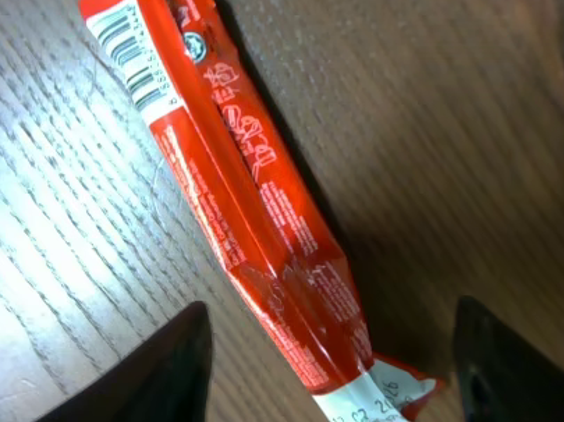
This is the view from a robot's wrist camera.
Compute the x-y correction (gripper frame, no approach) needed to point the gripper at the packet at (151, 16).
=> 43 mm to the left / 61 mm up
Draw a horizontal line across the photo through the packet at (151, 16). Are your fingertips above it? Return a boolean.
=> False
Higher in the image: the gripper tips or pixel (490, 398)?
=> The gripper tips
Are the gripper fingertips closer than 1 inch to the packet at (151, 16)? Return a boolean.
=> False
